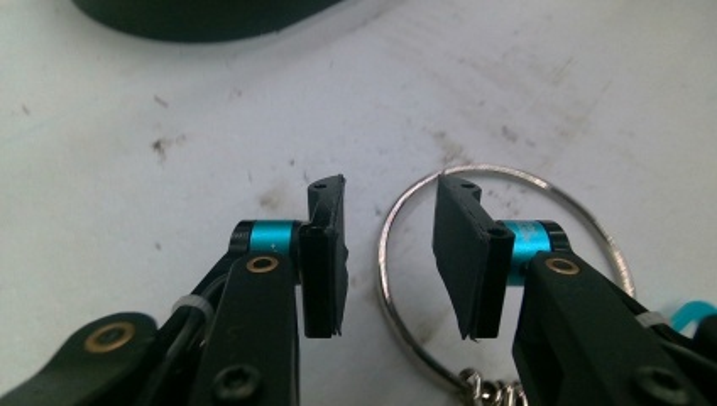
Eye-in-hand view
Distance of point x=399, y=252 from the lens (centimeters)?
12.7 cm
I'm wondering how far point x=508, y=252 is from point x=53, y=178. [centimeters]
15.3 cm
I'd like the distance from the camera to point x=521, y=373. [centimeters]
7.2 cm
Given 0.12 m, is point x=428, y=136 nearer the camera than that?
no
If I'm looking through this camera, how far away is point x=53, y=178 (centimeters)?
13.1 cm
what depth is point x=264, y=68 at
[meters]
0.172 m
